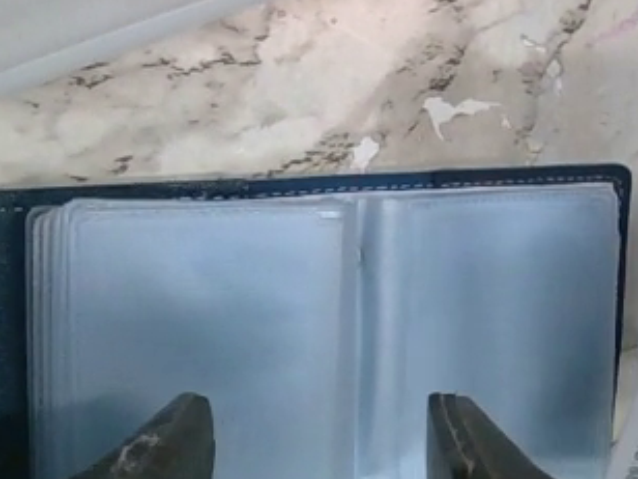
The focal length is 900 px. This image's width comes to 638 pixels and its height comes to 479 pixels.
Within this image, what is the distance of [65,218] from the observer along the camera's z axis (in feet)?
0.51

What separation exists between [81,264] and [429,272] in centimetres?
7.4

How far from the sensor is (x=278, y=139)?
182 millimetres

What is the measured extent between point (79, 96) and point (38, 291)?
3.6cm

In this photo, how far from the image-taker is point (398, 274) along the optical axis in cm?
18.9

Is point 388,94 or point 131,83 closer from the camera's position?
point 131,83

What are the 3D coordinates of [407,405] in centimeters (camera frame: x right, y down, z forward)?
(1.9, 3.6, 19.4)

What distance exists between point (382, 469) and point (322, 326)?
0.04 m

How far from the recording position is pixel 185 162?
173 millimetres

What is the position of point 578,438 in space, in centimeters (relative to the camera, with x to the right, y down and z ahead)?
(6.4, 4.9, 21.4)

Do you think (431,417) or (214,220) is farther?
(214,220)

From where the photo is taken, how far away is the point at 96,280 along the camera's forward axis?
0.16 metres

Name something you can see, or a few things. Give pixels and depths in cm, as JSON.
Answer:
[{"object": "card holder", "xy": [307, 395], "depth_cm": 18.2}]

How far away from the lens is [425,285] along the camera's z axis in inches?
7.57

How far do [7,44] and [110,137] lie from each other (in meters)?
0.04

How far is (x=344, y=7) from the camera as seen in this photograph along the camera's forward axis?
18.6cm

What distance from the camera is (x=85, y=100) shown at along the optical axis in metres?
0.16

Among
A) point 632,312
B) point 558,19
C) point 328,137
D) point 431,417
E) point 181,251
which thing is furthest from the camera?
point 632,312
